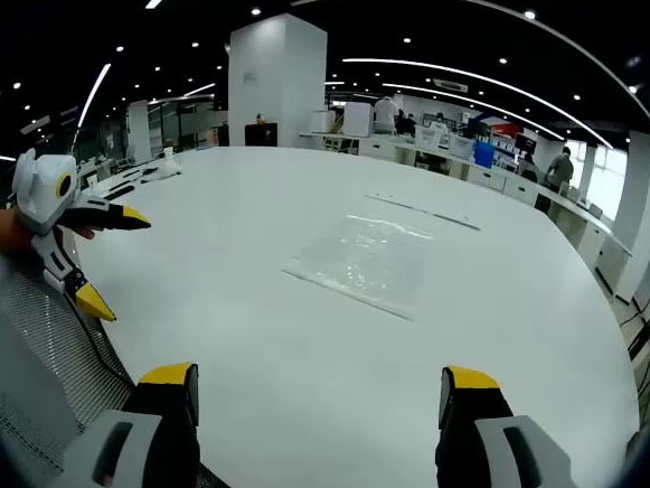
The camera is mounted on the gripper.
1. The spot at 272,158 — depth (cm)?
101.5 cm
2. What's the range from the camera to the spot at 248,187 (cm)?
61.4 cm
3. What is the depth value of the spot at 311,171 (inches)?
31.4 in
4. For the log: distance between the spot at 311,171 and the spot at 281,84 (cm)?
236.3 cm
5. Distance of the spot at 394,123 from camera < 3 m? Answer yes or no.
No
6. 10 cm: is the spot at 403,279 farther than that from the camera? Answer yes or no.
Yes
